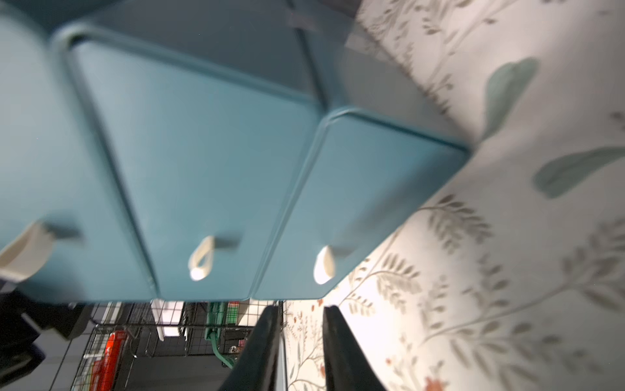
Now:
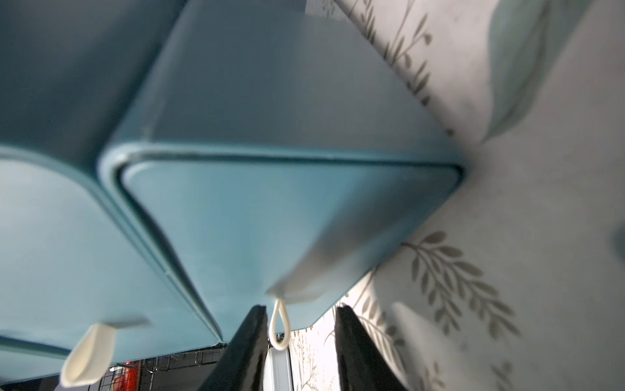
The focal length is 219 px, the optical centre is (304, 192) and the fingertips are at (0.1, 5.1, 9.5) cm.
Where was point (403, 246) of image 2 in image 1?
[422, 209]
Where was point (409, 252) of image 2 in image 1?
[426, 212]
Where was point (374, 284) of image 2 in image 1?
[395, 243]
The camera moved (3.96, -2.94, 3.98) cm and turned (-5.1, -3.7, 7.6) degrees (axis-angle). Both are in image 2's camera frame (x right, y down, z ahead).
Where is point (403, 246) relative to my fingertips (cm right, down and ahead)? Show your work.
Match in image 1: (422, 209)
Lens distortion: small
Corrected for the turn = (422, 209) rotated by (5.1, 3.7, -7.6) degrees = (441, 172)
Parallax in y = 172 - 246 = -74 px
Pixels from centre = 172 - 192 = -20 px
Depth = (focal length * move down - pixels from centre * move ahead) / parallax = (219 * (-2.94) - (-20) * 3.98) / (-74) = (-643.86 - (-79.6)) / (-74) = -564.26 / (-74) = 7.6 cm
Right of the camera ~ 3.4 cm
Down from the camera ~ 1.7 cm
From the fingertips = (right, down, depth) - fingertips = (3.4, 1.7, 7.6) - (0.1, 5.1, 9.5) = (3.3, -3.4, -1.9) cm
Between the fingers? no
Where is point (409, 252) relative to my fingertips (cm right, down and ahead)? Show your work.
Match in image 1: (426, 212)
Lens distortion: small
Corrected for the turn = (426, 212) rotated by (5.1, 3.7, -7.6) degrees = (445, 175)
Parallax in y = 175 - 252 = -77 px
Pixels from centre = 175 - 192 = -17 px
Depth = (focal length * move down - pixels from centre * move ahead) / parallax = (219 * (-2.94) - (-17) * 3.98) / (-77) = (-643.86 - (-67.66)) / (-77) = -576.2 / (-77) = 7.5 cm
Right of the camera ~ 3.6 cm
Down from the camera ~ 1.9 cm
From the fingertips = (right, down, depth) - fingertips = (3.6, 1.9, 7.5) - (0.1, 5.1, 9.5) = (3.5, -3.2, -2.0) cm
Between the fingers? no
